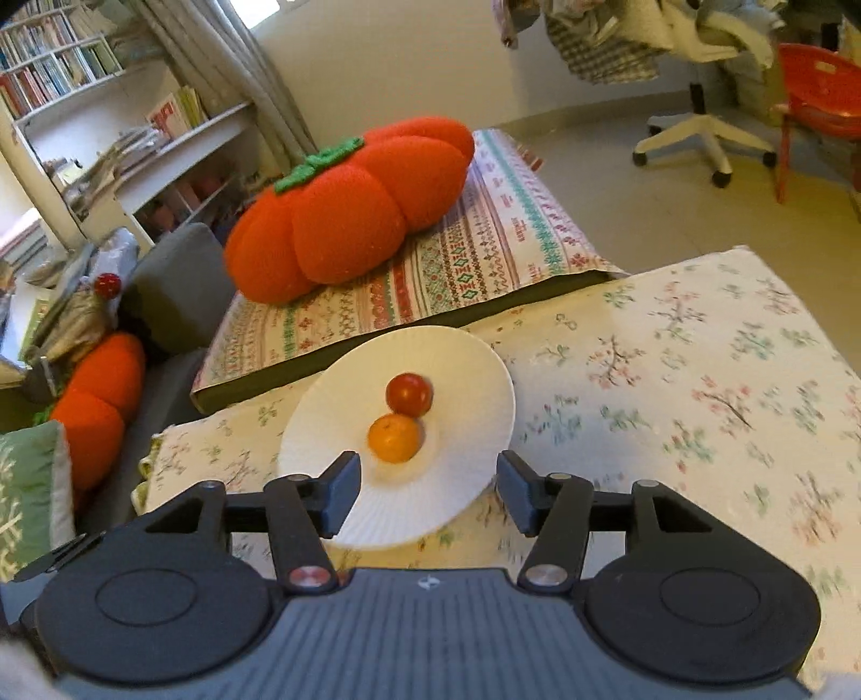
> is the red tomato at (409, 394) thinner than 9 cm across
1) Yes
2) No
1
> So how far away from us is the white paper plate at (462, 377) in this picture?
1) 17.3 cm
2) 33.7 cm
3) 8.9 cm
2
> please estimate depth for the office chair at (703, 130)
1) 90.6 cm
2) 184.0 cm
1
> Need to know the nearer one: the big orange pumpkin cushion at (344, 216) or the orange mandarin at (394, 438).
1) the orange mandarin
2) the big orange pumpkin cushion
1
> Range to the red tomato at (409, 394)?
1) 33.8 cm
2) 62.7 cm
1
